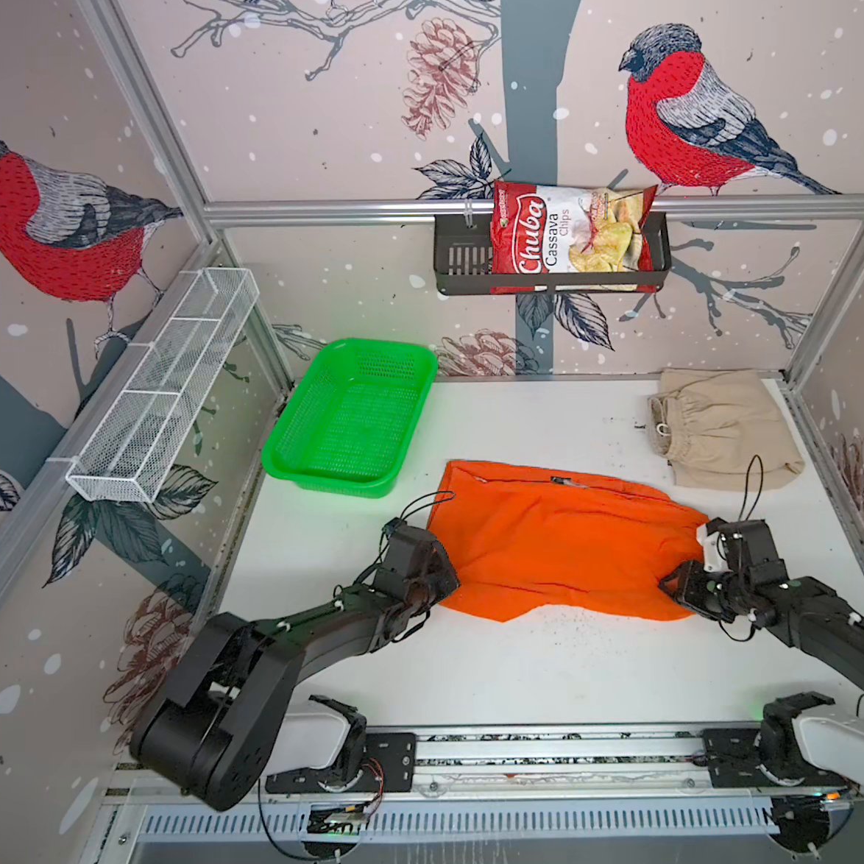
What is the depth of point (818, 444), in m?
1.172
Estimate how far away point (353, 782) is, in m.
0.721
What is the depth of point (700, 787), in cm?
72.7
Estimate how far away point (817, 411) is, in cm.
120.8
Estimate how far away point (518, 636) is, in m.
0.864
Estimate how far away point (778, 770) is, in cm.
67.5
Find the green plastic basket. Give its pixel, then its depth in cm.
(351, 426), 115.0 cm
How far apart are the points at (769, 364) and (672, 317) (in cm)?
28.1
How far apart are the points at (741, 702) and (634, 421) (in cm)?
55.6
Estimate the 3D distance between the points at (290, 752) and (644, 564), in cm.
62.4
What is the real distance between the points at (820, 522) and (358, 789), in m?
0.891
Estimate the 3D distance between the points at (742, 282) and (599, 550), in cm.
62.3
